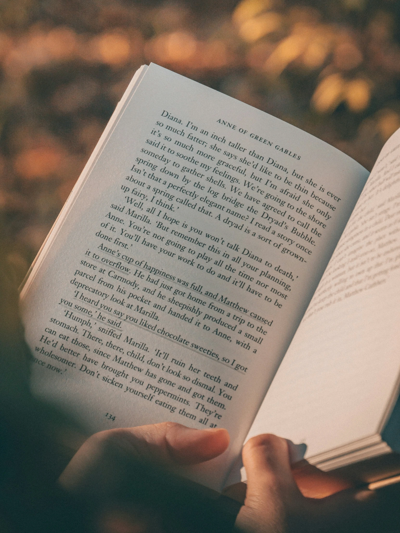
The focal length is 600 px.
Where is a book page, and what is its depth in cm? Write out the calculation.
Location: (185, 263)
Endpoints: (95, 429), (262, 112)
Apparent span = sqrt((262 - 95)^2 + (429 - 112)^2) = 358 px
Physical span: about 16.5 cm
Depth = focal length * physical span / apparent span = 600 * 16.5 / 358 = 27.7 cm
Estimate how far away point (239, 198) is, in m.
0.287
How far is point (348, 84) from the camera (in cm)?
39.9
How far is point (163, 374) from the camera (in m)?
0.260
